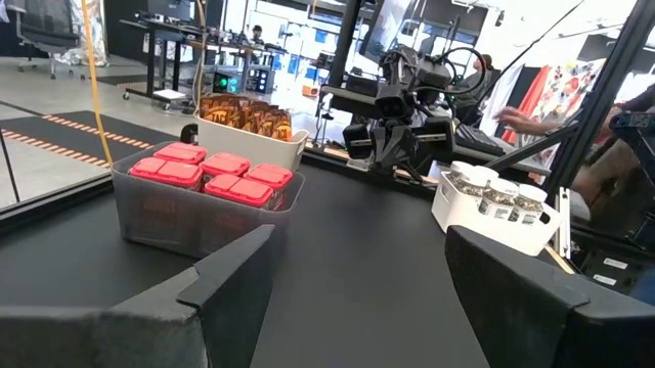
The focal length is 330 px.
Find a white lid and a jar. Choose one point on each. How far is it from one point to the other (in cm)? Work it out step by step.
White lid: at (530, 192), depth ≈ 57.8 cm
Jar: at (496, 204), depth ≈ 55.8 cm
Difference in the image plane ≈ 7.3 cm
Depth difference = 57.8 - 55.8 = 2.0 cm
Distance = √(difference in the image plane² + depth difference²) = √(7.3² + 2.0²) = 7.6 cm
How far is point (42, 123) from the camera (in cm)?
291.1
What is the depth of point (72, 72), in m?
4.852
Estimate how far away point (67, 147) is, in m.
2.571
